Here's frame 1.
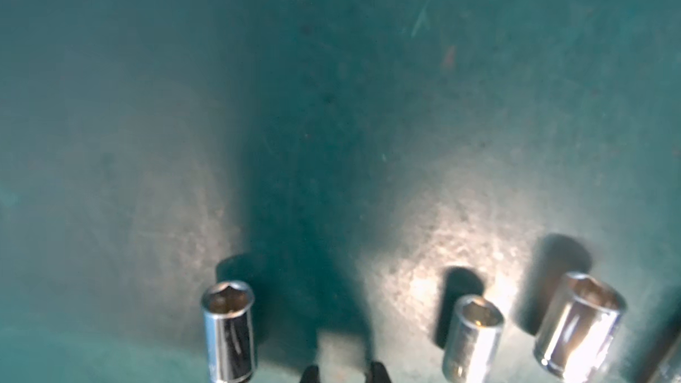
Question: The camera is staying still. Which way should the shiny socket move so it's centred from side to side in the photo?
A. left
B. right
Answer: A

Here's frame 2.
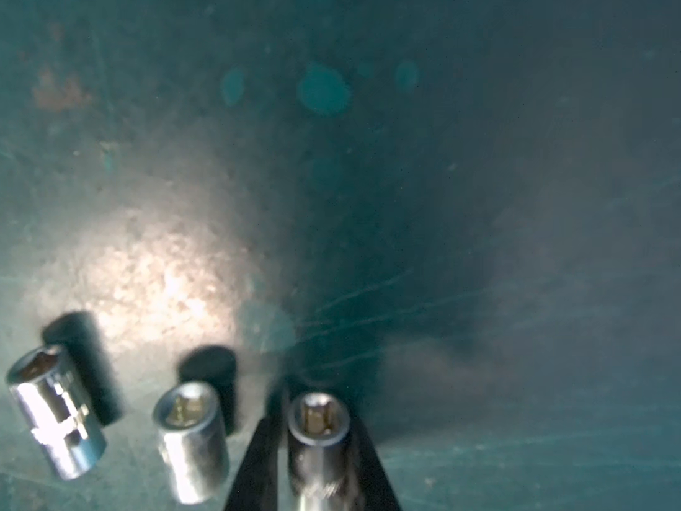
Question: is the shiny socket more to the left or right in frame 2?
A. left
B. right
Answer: A

